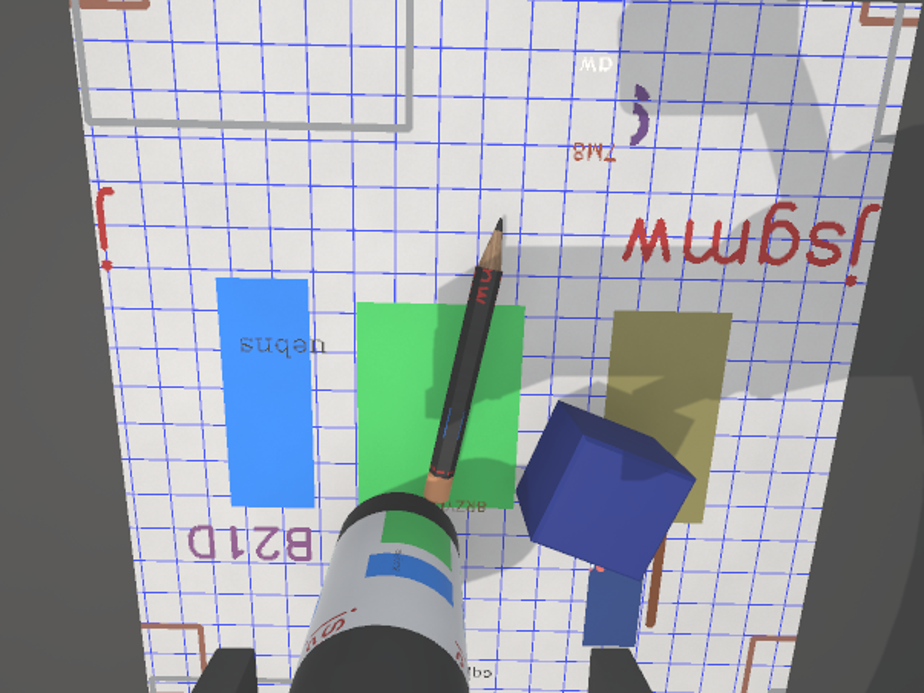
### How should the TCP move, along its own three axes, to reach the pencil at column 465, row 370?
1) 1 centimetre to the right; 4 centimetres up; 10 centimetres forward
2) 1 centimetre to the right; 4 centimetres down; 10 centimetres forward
1

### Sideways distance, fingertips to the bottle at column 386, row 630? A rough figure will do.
1 centimetre to the left.

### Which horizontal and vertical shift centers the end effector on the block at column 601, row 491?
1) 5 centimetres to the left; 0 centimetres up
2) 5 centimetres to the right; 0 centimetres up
2

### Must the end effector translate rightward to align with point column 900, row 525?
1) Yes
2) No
1

